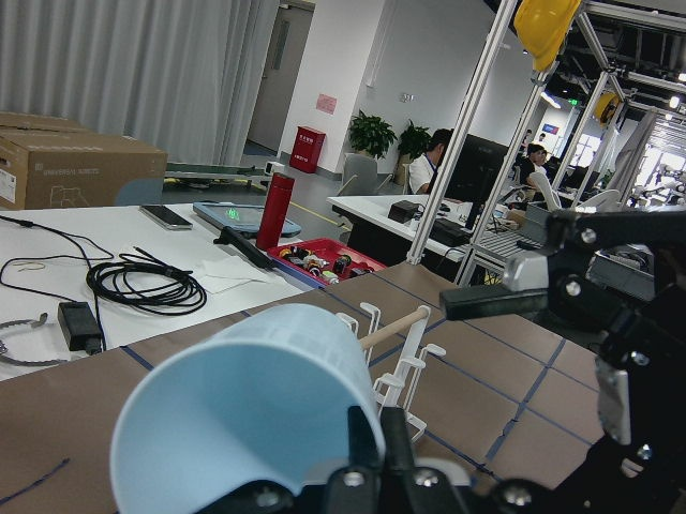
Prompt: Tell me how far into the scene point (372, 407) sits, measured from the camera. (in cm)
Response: ~14.4 centimeters

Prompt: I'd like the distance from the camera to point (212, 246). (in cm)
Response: ~133.4 centimeters

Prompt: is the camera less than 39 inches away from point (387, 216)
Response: no

